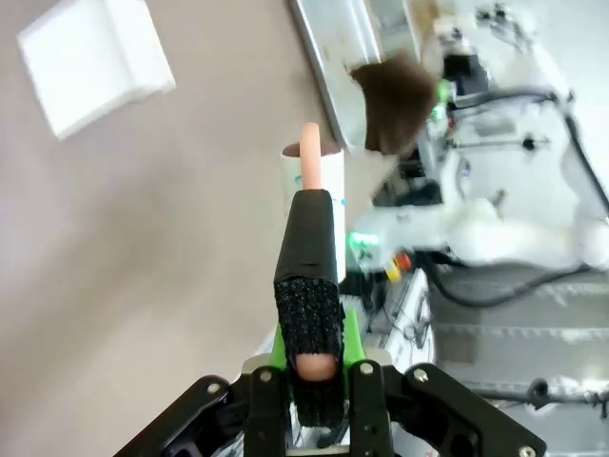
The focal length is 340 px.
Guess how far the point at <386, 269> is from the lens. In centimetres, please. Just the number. 108.8
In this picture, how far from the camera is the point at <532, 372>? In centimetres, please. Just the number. 255.5
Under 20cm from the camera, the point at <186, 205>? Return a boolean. False
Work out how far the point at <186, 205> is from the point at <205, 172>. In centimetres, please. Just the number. 4.7
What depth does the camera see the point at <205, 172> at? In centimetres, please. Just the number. 37.5
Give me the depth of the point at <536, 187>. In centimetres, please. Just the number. 330.3
